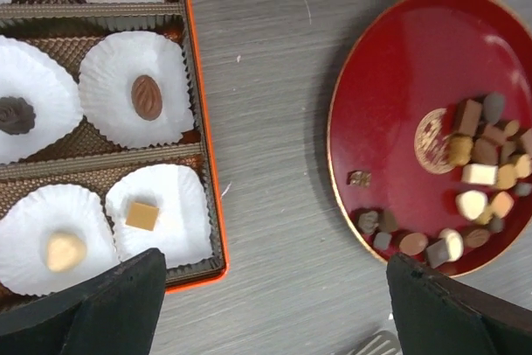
Question: Of the gripper's left or right sides in the wrist camera view, which one lacks the tan square at (141, 213)?
Answer: right

Question: Laying a cloth over one half of the frame, right or left, which half leaves the part of the red dish at (444, 52) covered?
Answer: right

Question: If this photo were printed on thin paper and viewed from the back against a light, which side would the tan square at (141, 213) be on, left or right?
Answer: right

